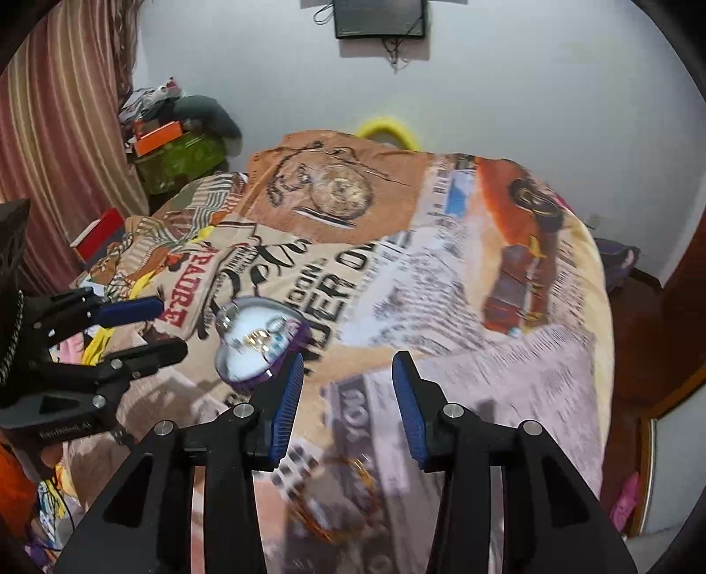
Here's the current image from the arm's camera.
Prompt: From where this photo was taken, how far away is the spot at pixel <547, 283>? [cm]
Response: 37.2

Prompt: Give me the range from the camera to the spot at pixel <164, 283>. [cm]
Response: 33.6

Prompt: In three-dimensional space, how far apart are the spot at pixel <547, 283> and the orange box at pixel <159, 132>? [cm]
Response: 168.8

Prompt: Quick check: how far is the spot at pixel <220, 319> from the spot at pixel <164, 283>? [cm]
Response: 14.9

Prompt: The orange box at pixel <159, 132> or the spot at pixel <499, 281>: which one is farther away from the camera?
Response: orange box at pixel <159, 132>

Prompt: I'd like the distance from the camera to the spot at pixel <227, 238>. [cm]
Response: 49.2

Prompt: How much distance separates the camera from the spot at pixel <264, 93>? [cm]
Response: 116.8

